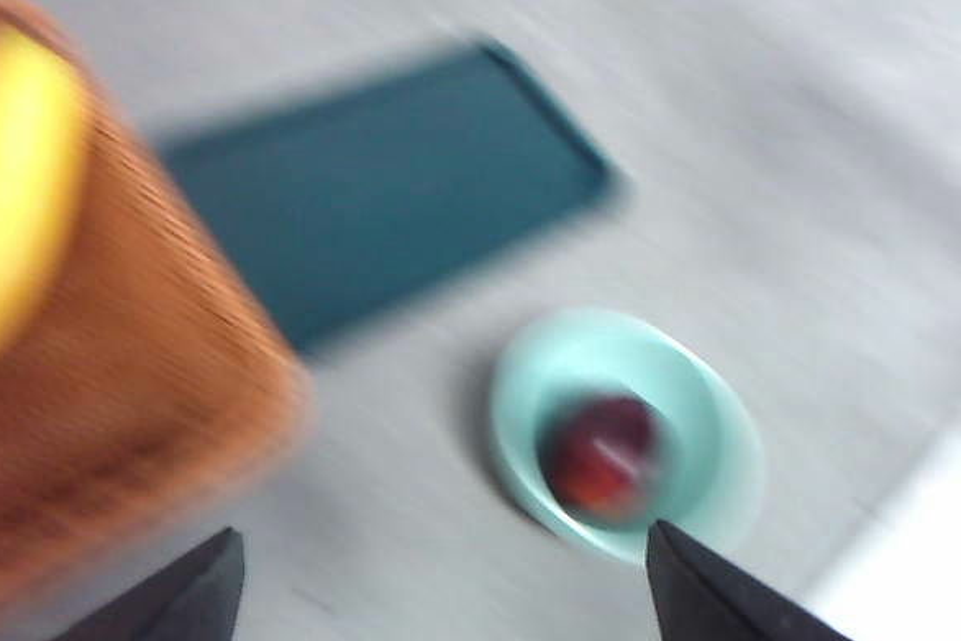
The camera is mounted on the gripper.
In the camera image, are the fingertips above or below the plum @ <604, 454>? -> below
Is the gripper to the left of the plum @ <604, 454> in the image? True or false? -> true
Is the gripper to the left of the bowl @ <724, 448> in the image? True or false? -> true
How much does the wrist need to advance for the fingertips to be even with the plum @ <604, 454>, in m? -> approximately 0.202 metres
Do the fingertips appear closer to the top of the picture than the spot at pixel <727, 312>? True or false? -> false
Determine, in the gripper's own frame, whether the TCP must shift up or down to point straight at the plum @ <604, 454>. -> down
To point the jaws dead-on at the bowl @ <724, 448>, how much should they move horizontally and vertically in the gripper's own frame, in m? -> 0.135 metres to the right; 0.096 metres down
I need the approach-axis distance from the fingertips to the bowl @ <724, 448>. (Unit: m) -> approximately 0.226 metres
